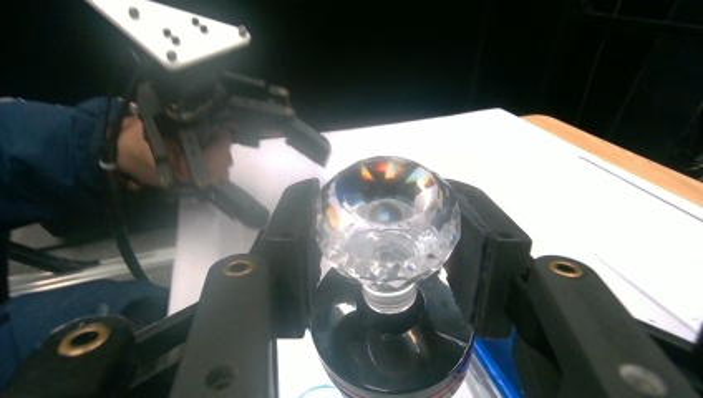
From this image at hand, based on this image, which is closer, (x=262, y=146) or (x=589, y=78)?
(x=262, y=146)

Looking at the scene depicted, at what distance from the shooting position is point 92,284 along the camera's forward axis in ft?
1.00

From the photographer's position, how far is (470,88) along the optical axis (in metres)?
1.42

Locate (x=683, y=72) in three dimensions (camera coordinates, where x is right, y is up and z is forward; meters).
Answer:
(1.057, 0.402, 1.138)

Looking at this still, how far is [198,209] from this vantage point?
354 millimetres

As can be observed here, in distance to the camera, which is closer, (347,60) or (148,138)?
(148,138)

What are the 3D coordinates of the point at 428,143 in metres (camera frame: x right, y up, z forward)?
(0.105, 0.074, 0.485)

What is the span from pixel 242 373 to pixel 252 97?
10.38 inches

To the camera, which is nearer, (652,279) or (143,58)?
(143,58)

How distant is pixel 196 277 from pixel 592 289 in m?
0.28

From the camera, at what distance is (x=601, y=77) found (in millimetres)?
1249

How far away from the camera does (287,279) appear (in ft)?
0.25

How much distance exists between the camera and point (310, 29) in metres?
1.07

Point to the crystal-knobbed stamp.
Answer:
[385,218]

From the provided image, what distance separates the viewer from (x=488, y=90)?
1465mm

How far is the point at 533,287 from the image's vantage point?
0.07 meters

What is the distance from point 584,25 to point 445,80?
482 millimetres

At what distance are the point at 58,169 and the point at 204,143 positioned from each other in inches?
6.11
